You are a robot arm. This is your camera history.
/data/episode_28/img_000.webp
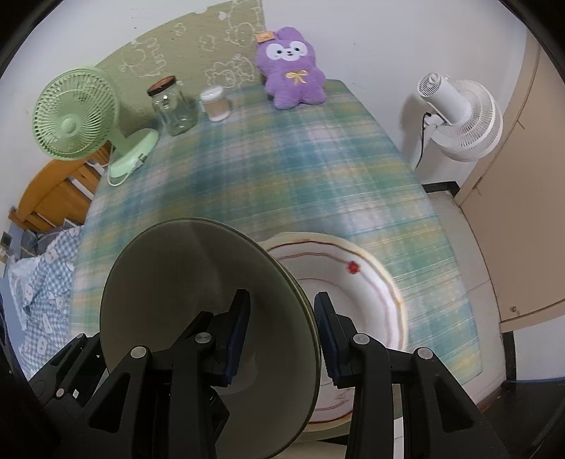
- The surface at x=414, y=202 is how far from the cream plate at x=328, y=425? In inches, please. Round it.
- roughly 12 inches
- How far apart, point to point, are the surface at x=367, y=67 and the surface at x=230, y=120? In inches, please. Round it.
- roughly 17 inches
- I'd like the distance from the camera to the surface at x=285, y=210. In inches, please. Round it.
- roughly 12 inches
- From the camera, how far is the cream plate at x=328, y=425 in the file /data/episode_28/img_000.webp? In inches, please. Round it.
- roughly 5 inches
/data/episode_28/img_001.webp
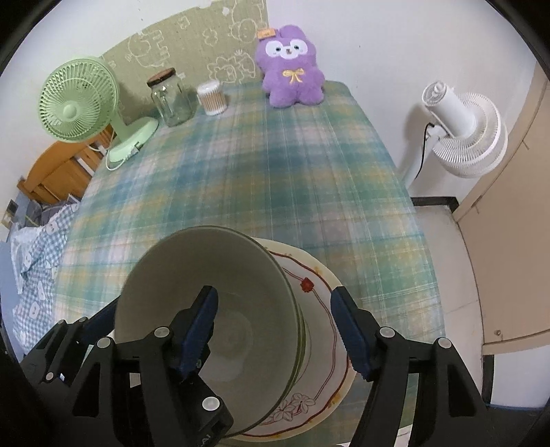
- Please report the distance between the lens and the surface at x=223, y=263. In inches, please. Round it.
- roughly 5 inches
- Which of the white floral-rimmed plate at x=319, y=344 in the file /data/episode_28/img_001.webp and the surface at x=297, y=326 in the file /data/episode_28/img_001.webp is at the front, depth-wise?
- the surface at x=297, y=326 in the file /data/episode_28/img_001.webp
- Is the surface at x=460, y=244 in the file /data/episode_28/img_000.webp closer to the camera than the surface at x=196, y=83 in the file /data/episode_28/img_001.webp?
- nope
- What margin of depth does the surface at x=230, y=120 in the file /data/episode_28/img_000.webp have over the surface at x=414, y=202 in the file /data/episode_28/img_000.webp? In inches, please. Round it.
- roughly 6 inches
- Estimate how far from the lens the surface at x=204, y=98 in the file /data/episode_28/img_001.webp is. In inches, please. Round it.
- roughly 15 inches
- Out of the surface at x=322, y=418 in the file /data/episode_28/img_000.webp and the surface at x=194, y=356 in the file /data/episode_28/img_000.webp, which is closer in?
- the surface at x=194, y=356 in the file /data/episode_28/img_000.webp
